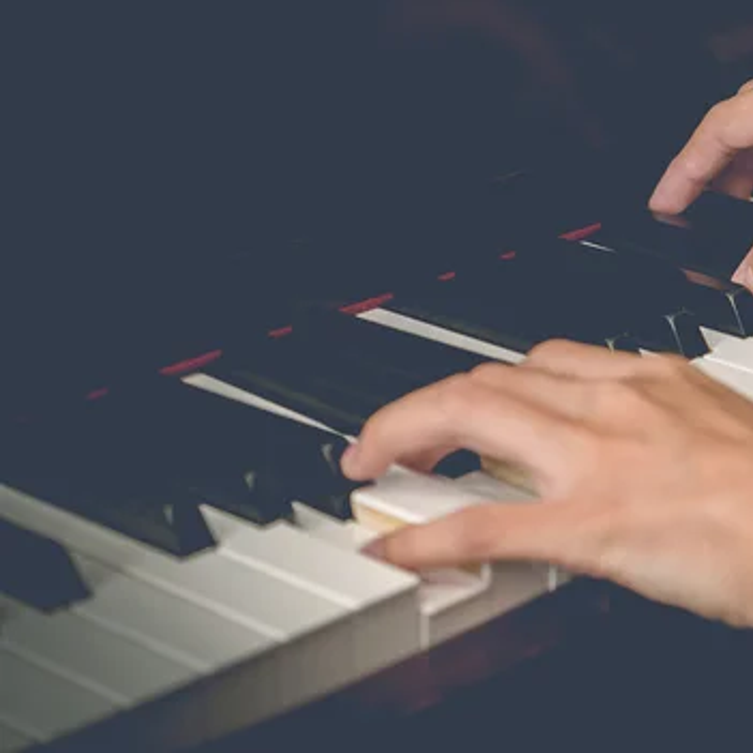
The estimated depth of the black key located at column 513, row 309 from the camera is 0.95 m.
